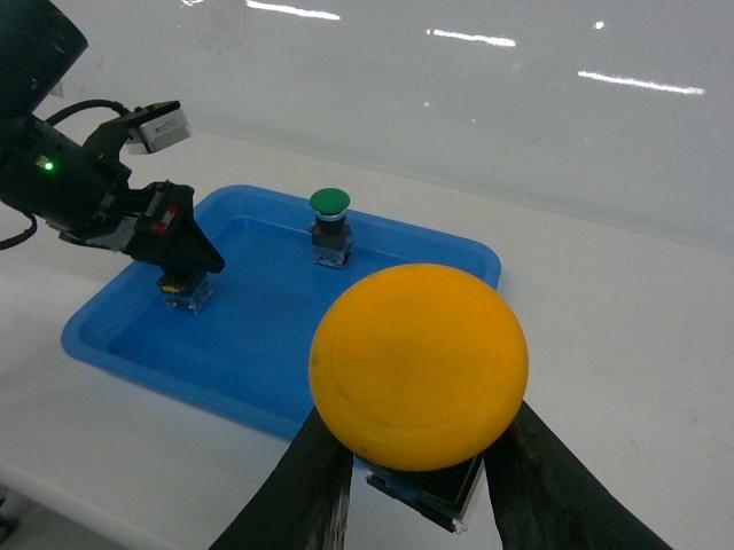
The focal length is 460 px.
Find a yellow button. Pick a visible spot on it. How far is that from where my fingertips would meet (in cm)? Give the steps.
Where the fingertips would meet: pixel (413, 388), depth ≈ 10.1 cm
Yellow button: pixel (419, 364), depth ≈ 7.0 cm
Forward = object depth - fingertip depth = 7.0 - 10.1 = -3.1 cm
Right of the fingertips ≈ -0.2 cm
Down from the fingertips ≈ -1.1 cm
Total distance = √(forward² + right² + down²) = √((-3.1)² + (-0.2)² + (-1.1)²) = 3.3 cm
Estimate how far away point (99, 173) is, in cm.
30.6
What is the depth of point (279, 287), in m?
0.44
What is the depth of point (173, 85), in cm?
69.4
